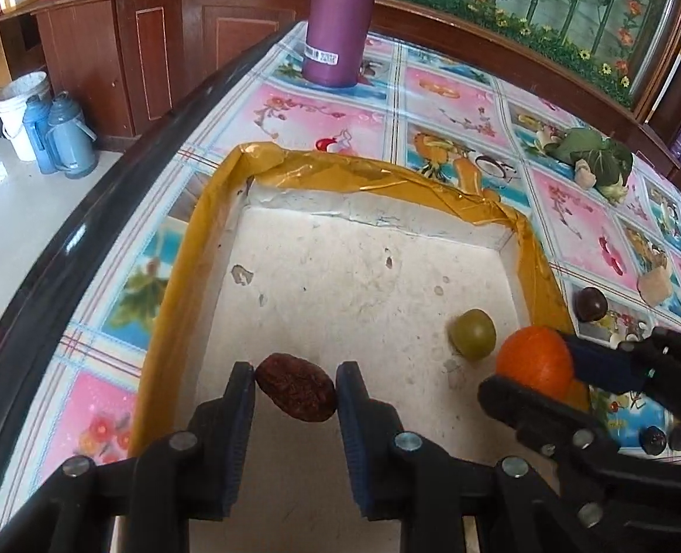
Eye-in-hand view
What distance is the wrinkled dark-red date near (x=296, y=394) from the camera at in millimeters? Number only. 113
What distance is the point at (x=425, y=63) from the camera at in millimeters? Number only. 414
What distance is the small green grape-like fruit near (x=473, y=333) from the camera at in millimeters? Number only. 173
What distance is the point at (x=488, y=253) from the camera at in millimeters? Number only. 230
What distance is the point at (x=153, y=183) from the camera at in millimeters? Number only. 205
What distance is the point at (x=416, y=446) from the camera at in millimeters? Number only. 78
How far off is the point at (x=153, y=183) from the small green grape-like fruit near (x=473, y=333) in millimeters? Number only. 210
If you measured from the camera, how much farther would the point at (x=181, y=42) be than the point at (x=90, y=258) in millimeters? Number only. 852
